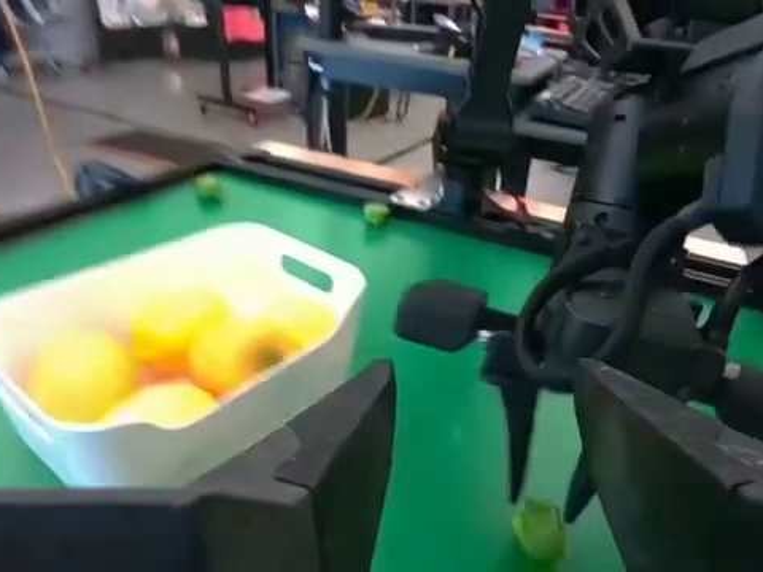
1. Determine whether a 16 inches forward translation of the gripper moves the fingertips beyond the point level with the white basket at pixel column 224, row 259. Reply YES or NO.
YES
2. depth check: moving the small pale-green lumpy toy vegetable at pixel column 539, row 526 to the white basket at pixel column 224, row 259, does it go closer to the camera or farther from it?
farther
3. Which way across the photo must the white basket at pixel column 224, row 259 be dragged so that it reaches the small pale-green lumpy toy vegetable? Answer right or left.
right
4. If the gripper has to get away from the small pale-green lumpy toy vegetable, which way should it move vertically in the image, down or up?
up
